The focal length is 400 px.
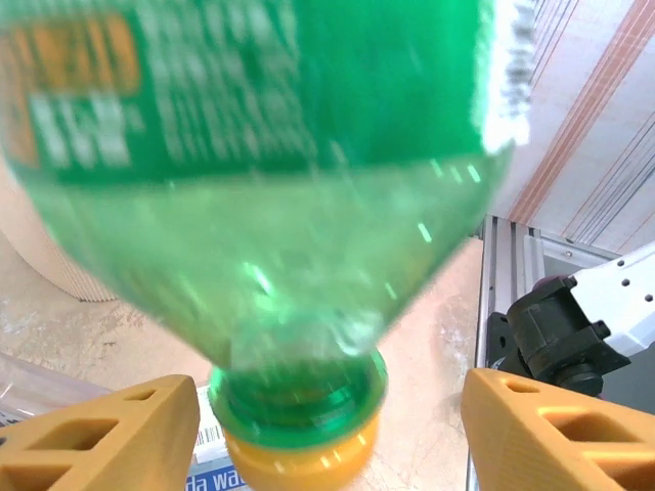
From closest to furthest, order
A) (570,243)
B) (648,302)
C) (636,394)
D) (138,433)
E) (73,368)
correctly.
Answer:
(138,433), (648,302), (73,368), (636,394), (570,243)

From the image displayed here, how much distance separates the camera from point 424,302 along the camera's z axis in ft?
1.67

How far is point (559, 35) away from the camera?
47.8 cm

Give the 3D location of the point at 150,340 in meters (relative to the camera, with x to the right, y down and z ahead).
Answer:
(-0.182, 0.103, 0.420)

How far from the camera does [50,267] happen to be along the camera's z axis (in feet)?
1.37

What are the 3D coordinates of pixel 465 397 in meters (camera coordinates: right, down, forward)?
(0.033, 0.036, 0.092)

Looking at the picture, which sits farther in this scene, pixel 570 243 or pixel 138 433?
pixel 570 243

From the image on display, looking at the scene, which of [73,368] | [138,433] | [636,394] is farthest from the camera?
[636,394]

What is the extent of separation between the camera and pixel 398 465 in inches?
14.40

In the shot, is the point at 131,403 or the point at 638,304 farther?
the point at 638,304

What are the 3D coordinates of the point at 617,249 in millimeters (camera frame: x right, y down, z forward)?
(466, 10, 625)

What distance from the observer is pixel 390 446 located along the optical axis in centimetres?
37.7

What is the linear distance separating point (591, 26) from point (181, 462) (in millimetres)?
593

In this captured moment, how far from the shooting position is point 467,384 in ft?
0.30

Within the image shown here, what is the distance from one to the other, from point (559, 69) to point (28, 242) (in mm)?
647

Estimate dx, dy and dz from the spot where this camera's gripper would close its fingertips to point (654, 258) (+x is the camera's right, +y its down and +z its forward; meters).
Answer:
(0.247, -0.023, 0.202)

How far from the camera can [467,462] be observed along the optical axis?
0.38 metres

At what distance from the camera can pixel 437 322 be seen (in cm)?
49.0

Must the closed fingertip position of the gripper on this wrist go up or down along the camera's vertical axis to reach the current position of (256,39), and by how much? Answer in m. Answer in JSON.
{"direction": "up", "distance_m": 0.061}

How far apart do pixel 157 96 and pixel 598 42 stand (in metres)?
0.59

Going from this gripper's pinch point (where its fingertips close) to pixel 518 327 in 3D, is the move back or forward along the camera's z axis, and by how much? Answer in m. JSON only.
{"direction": "forward", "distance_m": 0.264}

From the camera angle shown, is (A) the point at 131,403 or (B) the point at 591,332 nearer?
(A) the point at 131,403

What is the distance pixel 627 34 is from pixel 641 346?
1.223ft

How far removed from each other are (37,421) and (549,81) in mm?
610

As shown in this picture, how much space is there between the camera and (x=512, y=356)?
0.40 m

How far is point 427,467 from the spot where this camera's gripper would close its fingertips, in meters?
0.34

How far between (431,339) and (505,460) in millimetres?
416
